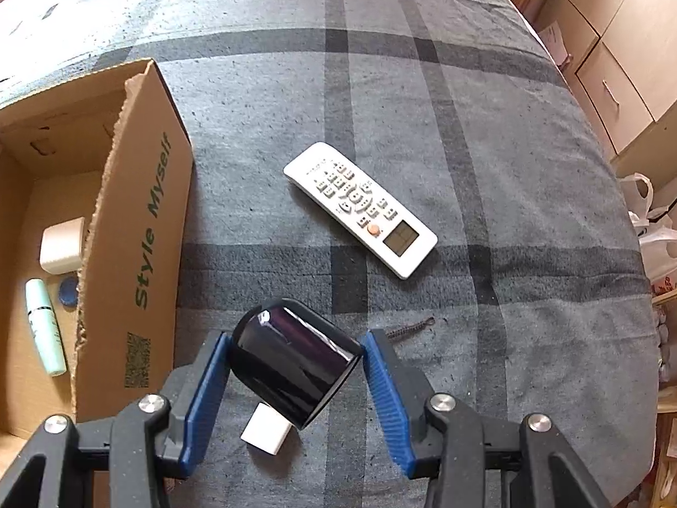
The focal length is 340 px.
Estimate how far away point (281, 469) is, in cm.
20.6
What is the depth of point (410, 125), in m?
0.310
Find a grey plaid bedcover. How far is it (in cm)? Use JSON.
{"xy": [470, 143], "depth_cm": 30.1}
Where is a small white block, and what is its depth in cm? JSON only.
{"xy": [267, 431], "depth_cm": 20.1}
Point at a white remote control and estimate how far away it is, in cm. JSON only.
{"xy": [360, 210], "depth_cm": 26.2}
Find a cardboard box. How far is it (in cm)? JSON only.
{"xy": [138, 221], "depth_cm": 19.1}
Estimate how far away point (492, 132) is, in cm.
30.7
